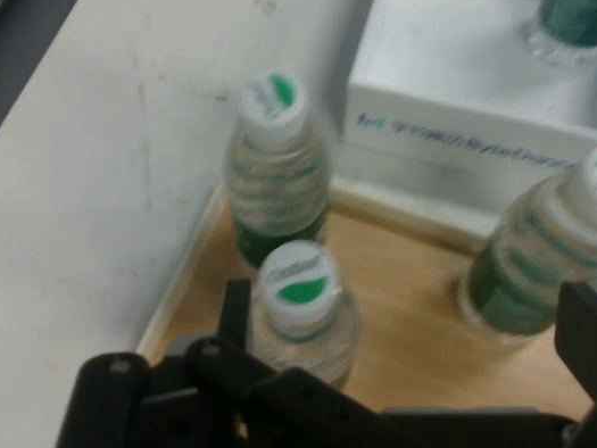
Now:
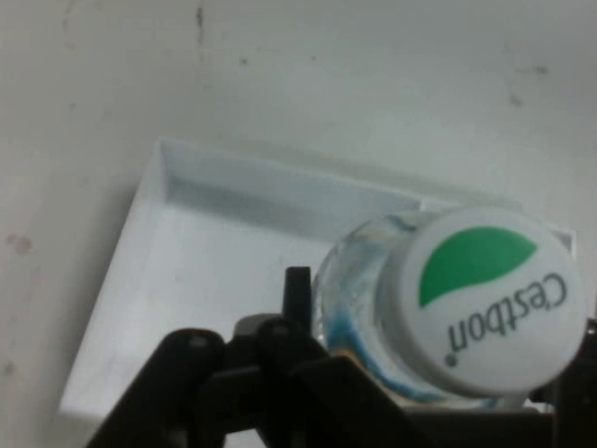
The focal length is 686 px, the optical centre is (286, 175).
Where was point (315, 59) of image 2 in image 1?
out of view
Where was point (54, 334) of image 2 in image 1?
[304, 74]
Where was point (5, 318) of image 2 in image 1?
[259, 61]
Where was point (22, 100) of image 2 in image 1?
out of view
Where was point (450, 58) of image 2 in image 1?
out of view
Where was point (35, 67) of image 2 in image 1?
out of view
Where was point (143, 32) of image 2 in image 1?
out of view
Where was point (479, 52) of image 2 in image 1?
out of view
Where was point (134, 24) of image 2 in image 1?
out of view
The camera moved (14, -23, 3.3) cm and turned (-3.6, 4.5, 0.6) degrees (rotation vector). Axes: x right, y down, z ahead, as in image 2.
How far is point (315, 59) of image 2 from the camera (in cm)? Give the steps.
Match in image 1: out of view, so can't triangulate
Estimated depth ~ 60.1 cm
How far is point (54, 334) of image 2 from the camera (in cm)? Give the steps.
Match in image 1: (304, 74)
Lens distortion: small
With the camera's turn undone = (304, 74) rotated by (3.6, -4.5, -0.6) degrees = (249, 29)
Disparity in y = 29 - 334 = -305 px
Pixels from centre = 29 - 175 = -146 px
Depth = (focal length * move down - pixels from centre * move ahead) / disparity = (686 * (-23) - (-146) * 3.3) / (-305) = (-15778 - (-481.8)) / (-305) = -15296.2 / (-305) = 50.2 cm
